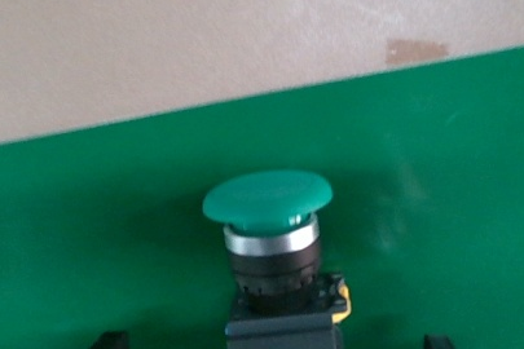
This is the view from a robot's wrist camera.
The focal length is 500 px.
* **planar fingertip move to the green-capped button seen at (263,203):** 0 centimeters to the left; 5 centimeters up
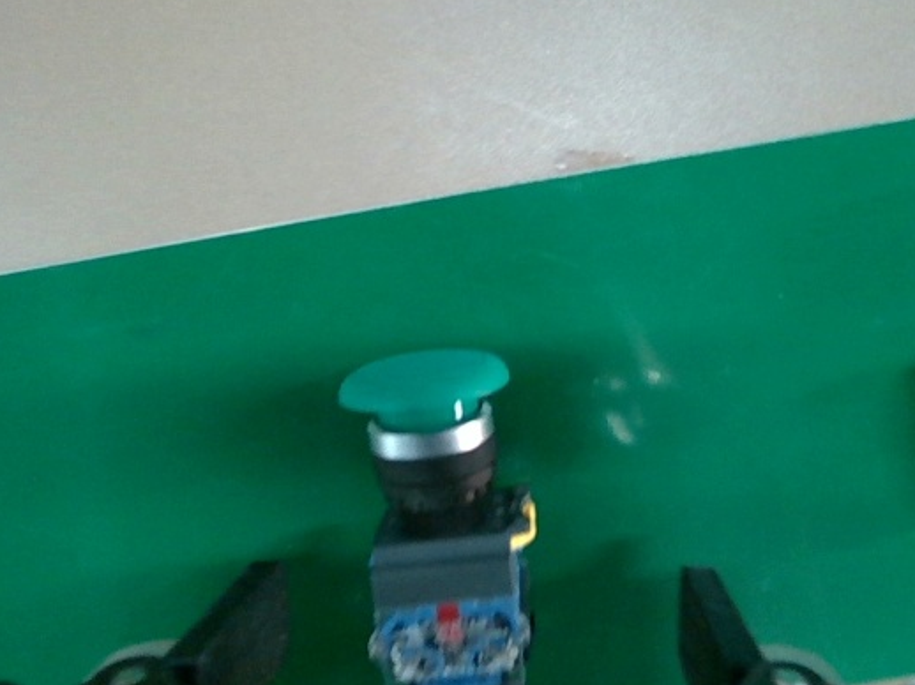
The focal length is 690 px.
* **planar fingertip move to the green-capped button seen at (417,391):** 2 centimeters to the left; 5 centimeters up
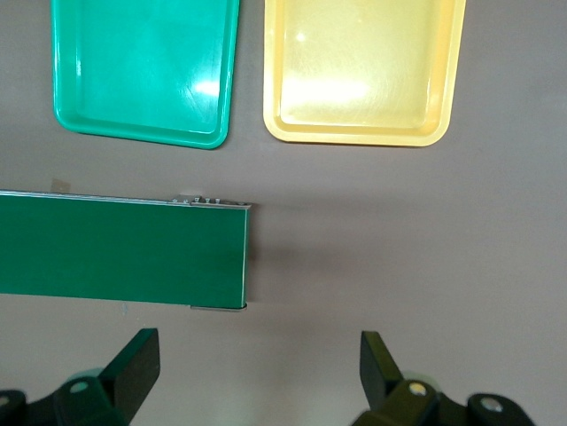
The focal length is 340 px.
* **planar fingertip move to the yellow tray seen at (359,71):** 12 centimeters to the right; 23 centimeters up
